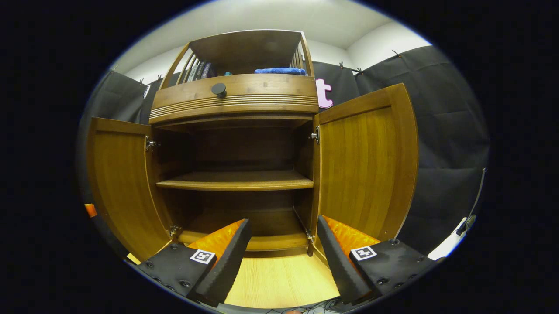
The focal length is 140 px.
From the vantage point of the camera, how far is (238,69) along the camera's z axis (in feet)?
2.20

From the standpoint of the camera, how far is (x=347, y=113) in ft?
0.84

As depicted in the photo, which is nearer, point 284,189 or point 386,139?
point 386,139

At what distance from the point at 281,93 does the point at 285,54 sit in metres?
0.50

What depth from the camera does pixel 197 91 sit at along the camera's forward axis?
33.3 centimetres

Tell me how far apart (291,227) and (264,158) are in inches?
16.92

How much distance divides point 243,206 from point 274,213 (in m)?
0.20

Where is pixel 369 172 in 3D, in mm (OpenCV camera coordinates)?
(161, 26, 218)

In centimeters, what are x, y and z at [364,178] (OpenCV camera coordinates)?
(15.9, 3.9, 23.3)

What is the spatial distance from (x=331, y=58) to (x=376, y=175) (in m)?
1.52

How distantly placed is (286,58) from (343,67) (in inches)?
32.54

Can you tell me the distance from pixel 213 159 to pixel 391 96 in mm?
791

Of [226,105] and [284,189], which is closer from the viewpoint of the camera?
[226,105]

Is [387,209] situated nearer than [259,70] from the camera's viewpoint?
Yes

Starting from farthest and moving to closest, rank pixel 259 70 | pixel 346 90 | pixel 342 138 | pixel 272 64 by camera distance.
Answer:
pixel 346 90 → pixel 272 64 → pixel 259 70 → pixel 342 138

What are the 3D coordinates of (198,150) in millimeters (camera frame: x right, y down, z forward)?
(-463, -65, 693)

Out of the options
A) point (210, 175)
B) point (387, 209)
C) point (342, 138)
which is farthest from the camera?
point (210, 175)

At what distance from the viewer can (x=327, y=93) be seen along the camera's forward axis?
100.0 cm

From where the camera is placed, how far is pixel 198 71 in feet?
1.51

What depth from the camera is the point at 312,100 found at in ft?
1.27

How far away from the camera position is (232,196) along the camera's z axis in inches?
30.73

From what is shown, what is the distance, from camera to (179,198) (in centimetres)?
49.3

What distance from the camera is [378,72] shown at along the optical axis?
765 mm
